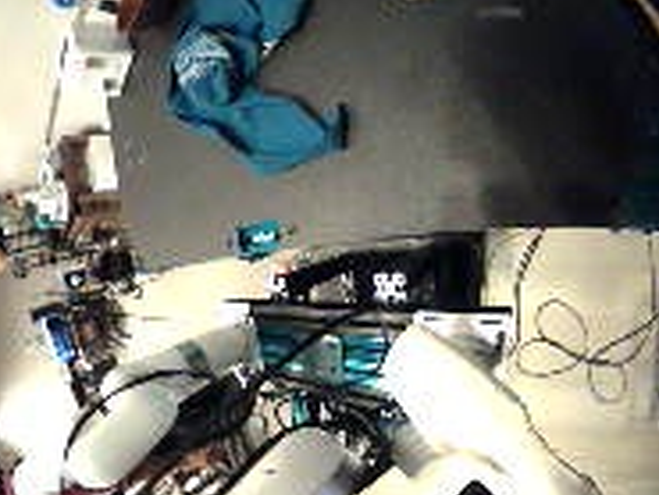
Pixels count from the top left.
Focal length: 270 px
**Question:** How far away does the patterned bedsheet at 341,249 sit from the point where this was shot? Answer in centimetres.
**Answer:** no patterned bedsheet in this image

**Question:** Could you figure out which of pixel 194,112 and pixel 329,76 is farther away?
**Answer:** pixel 194,112

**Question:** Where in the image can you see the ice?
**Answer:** can't see any ice

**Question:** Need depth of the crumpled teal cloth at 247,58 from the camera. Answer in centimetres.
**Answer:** 34.9

